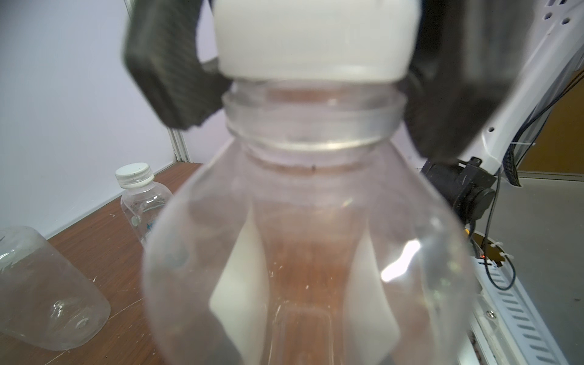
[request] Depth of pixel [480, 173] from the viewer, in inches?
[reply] 10.5 inches
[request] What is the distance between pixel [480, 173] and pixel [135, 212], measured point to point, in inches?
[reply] 18.1 inches
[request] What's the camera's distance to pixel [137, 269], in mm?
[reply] 343 millimeters
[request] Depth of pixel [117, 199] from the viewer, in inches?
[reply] 20.8 inches
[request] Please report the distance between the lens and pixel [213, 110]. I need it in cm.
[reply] 6.6 centimeters
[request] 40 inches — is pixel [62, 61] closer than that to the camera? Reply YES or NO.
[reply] YES
